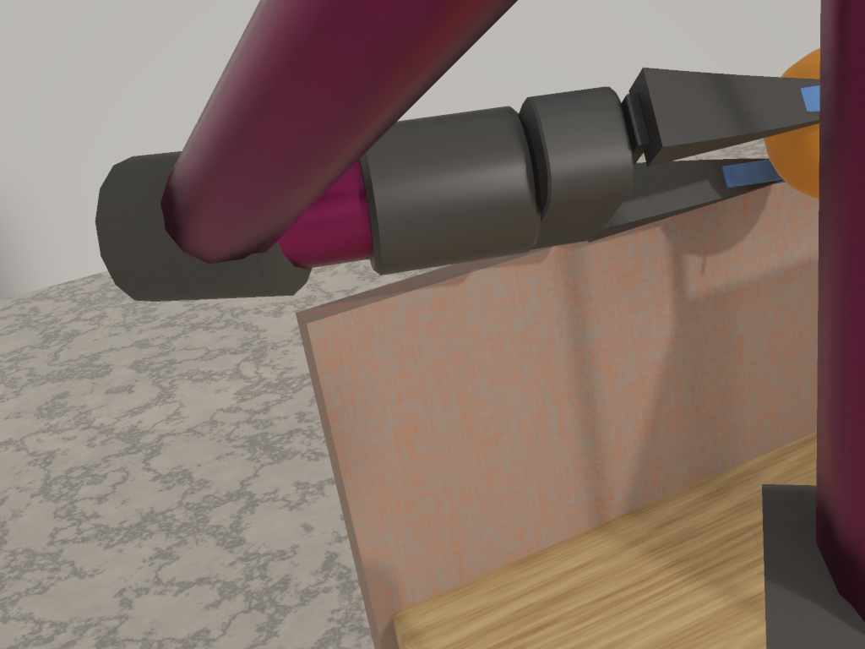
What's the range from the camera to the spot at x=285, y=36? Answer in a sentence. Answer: I'd say 0.244 m.
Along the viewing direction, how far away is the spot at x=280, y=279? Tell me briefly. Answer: 0.416 m.
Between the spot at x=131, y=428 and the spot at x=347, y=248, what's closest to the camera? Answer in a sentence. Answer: The spot at x=347, y=248 is the nearer one.
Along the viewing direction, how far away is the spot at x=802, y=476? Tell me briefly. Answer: Approximately 0.608 m.
